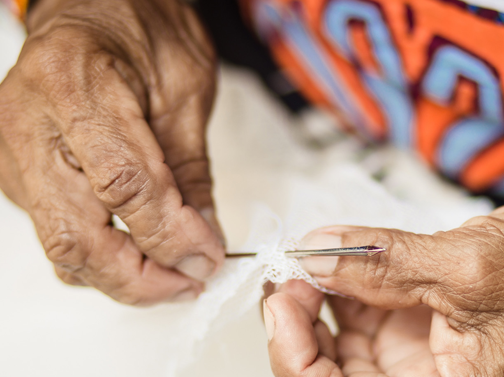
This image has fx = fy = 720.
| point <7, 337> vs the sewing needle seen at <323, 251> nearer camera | The sewing needle seen at <323, 251>. |
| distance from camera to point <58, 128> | 21.8cm. |
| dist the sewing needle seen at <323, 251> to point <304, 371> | 3.3cm. |
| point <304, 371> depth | 19.5cm. |
